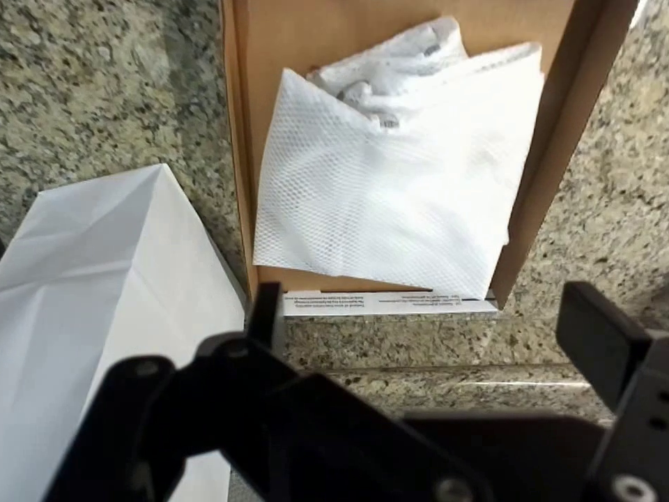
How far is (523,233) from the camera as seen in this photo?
59.5 cm

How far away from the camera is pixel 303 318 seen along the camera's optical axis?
2.234 feet

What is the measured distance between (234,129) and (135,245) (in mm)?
136

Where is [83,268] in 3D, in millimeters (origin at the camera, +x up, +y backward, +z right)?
(-15, -431, -213)

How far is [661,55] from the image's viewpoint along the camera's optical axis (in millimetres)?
480

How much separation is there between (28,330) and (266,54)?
299 mm

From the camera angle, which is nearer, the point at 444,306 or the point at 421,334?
the point at 444,306

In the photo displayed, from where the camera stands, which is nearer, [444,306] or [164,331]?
[164,331]

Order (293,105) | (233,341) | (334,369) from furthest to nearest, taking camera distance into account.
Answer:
(334,369), (293,105), (233,341)

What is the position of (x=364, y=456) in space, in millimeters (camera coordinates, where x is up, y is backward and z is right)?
(-31, -76, 4)

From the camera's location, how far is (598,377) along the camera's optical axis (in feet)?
0.46

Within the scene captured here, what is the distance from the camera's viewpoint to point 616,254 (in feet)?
2.21

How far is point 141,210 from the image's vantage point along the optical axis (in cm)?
47.6

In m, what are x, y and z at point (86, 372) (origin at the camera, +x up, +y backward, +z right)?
(-0.085, -0.356, -0.174)

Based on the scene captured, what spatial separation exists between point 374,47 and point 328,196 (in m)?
0.14

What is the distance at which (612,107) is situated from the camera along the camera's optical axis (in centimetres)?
51.6

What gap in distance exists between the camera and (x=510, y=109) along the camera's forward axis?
1.533ft

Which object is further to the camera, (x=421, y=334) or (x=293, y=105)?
(x=421, y=334)

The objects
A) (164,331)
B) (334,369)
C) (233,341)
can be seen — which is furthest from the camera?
(334,369)

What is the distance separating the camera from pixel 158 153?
0.52 meters

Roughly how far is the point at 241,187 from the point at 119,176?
12.8 centimetres

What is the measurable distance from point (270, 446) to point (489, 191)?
0.48 metres

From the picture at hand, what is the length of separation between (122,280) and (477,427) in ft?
1.22
